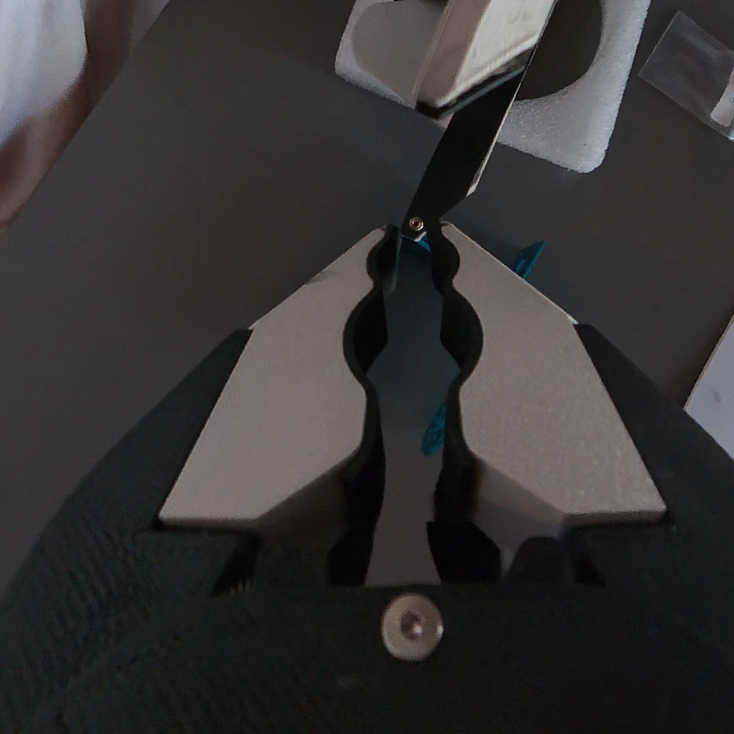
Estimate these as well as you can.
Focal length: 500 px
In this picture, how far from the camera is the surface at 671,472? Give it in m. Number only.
0.069
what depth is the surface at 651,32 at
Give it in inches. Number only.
7.6
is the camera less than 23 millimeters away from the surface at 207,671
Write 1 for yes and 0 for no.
0
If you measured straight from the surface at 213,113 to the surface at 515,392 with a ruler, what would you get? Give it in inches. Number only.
6.9
